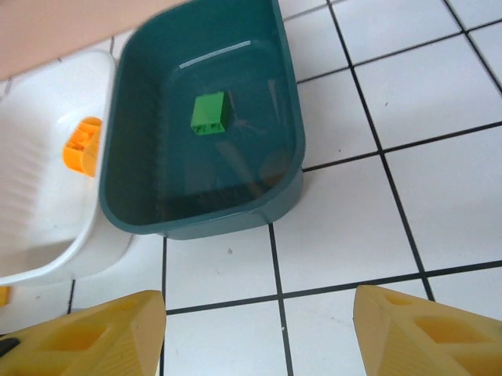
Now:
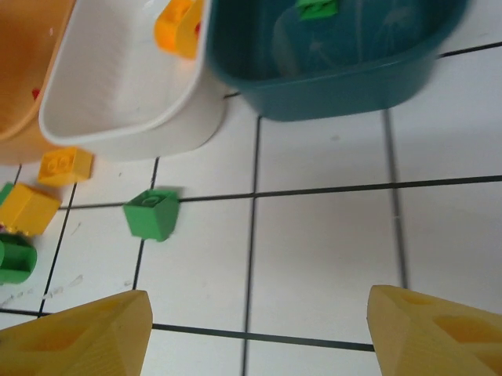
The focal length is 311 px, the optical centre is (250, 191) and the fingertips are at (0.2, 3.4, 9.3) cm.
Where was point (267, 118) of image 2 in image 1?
[170, 238]
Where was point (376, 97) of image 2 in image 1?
[258, 219]
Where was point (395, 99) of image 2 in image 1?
[275, 217]
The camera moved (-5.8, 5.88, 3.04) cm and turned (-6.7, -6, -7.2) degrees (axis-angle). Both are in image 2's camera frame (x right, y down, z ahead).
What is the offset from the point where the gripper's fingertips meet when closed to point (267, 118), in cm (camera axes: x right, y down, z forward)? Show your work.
Match in image 1: (170, 238)
Lens distortion: small
Corrected for the turn = (170, 238) rotated by (6.7, 6, 7.2) degrees = (202, 193)
Disparity in y = 193 - 118 = 75 px
Pixels from centre = 193 - 191 = 2 px
Depth = (focal length * move down - pixels from centre * move ahead) / disparity = (311 * 5.88 - 2 * 3.04) / 75 = (1828.68 - 6.08) / 75 = 1822.6 / 75 = 24.3 cm
Right of the camera = (x - centre x) * depth / focal length = (267 - 250) * 24.3 / 311 = 1.3 cm
Down from the camera = (y - centre y) * depth / focal length = (118 - 191) * 24.3 / 311 = -5.7 cm
Offset = (right, down, depth) - fingertips = (1.3, -5.7, 24.3) - (0.2, 3.4, 9.3) = (1.1, -9.1, 15.0) cm
Would closing now pinch that exact spot? no
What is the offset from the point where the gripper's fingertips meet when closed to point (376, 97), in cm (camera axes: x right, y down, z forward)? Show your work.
Match in image 1: (258, 219)
Lens distortion: small
Corrected for the turn = (258, 219) rotated by (6.7, 6, 7.2) degrees = (289, 186)
Disparity in y = 186 - 97 = 89 px
Pixels from centre = 186 - 191 = -5 px
Depth = (focal length * move down - pixels from centre * move ahead) / disparity = (311 * 5.88 - (-5) * 3.04) / 89 = (1828.68 - (-15.2)) / 89 = 1843.88 / 89 = 20.7 cm
Right of the camera = (x - centre x) * depth / focal length = (376 - 250) * 20.7 / 311 = 8.4 cm
Down from the camera = (y - centre y) * depth / focal length = (97 - 191) * 20.7 / 311 = -6.3 cm
Offset = (right, down, depth) - fingertips = (8.4, -6.3, 20.7) - (0.2, 3.4, 9.3) = (8.2, -9.7, 11.4) cm
Would closing now pinch that exact spot? no
